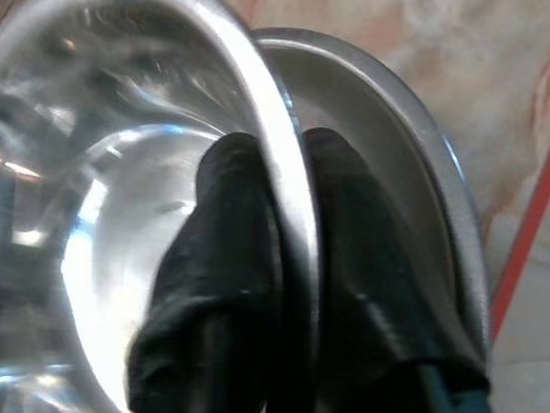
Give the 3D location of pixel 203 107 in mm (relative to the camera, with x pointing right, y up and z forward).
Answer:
(-21, 29, 124)

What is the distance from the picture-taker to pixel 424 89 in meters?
0.14

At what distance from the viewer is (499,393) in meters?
0.10

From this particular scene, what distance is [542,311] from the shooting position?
0.10 metres

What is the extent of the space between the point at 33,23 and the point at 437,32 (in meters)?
0.12

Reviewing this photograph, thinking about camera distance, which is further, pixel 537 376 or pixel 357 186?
pixel 537 376

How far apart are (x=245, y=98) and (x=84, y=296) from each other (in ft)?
0.37

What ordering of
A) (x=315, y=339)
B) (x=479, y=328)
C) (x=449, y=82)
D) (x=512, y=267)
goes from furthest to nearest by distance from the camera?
(x=449, y=82), (x=512, y=267), (x=479, y=328), (x=315, y=339)

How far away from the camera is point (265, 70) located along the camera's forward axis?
7.3cm

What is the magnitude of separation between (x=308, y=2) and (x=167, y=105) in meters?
0.10

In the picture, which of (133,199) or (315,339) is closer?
(315,339)

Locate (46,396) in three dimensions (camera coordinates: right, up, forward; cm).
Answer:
(-7.6, -6.3, 14.2)

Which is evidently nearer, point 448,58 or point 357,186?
point 357,186

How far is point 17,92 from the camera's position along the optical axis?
0.431 feet

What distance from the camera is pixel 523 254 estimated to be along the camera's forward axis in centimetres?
11.3

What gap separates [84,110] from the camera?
13.6 cm

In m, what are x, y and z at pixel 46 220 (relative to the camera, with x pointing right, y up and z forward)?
(-0.082, -0.005, 0.153)

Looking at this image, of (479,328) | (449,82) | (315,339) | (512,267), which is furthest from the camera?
(449,82)

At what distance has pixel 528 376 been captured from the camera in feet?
0.34

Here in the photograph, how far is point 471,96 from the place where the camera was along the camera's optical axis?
0.13 m

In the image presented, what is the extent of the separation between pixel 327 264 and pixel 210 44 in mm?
46

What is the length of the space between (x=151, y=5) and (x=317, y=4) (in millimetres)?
113
